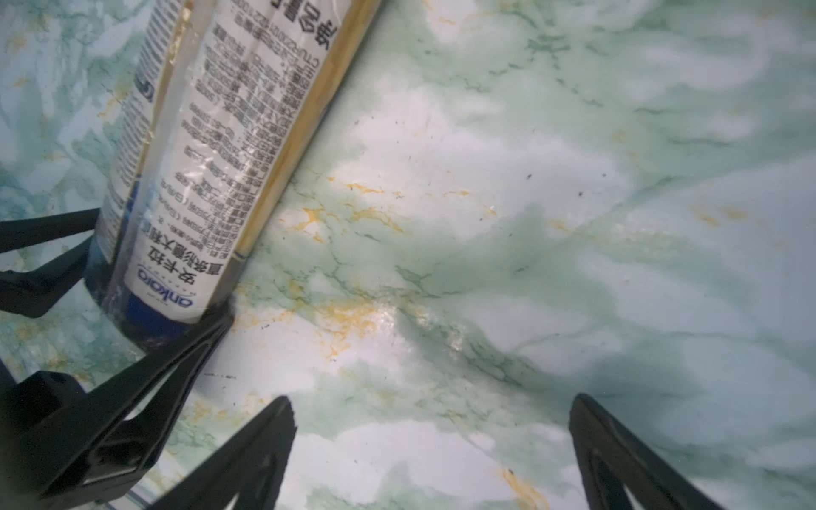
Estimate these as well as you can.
**I'm trying to aim at the white label @ (267, 41) — tell me the sideways and up/down shift.
1: 2.1 inches right, 4.1 inches up
2: 2.1 inches left, 4.1 inches up
3: 2.1 inches right, 4.1 inches down
4: 2.1 inches left, 4.1 inches down**
2

**What is the depth gap between the gripper fingertips and the white label @ (267, 41), along the approach direction only?
1: 2.2 inches
2: 1.3 inches**
1

